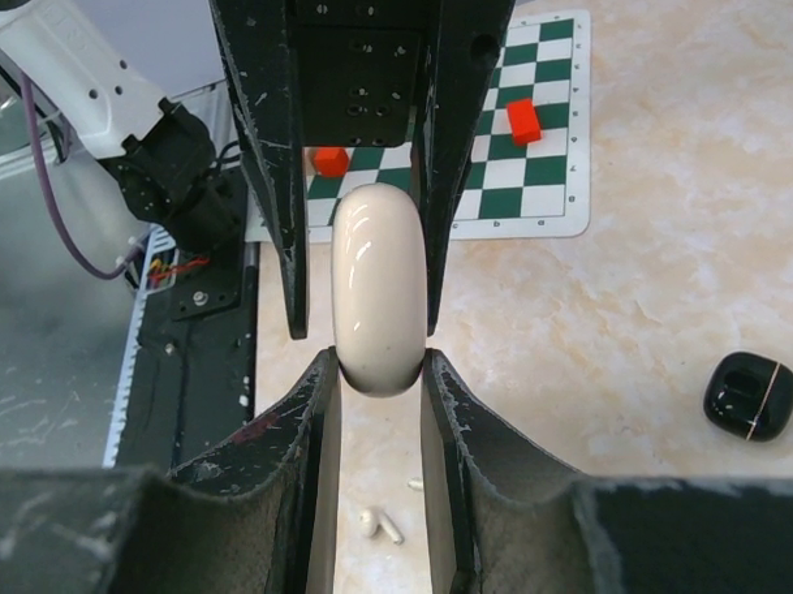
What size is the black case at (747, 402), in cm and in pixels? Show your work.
Physical span ≈ 5.2 cm
Opposite edges: (734, 434), (767, 358)
Span in pixels = √((767 - 734)² + (434 - 358)²) = 83 px
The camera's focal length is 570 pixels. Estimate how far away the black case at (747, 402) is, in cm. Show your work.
Distance = focal length × physical span / span in pixels = 570 × 5.2 / 83 = 35.7 cm
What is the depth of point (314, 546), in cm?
7.7
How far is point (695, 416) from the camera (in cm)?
35.5
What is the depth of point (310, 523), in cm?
7.3
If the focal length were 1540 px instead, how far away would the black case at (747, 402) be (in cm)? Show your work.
Distance = focal length × physical span / span in pixels = 1540 × 5.2 / 83 = 96.5 cm
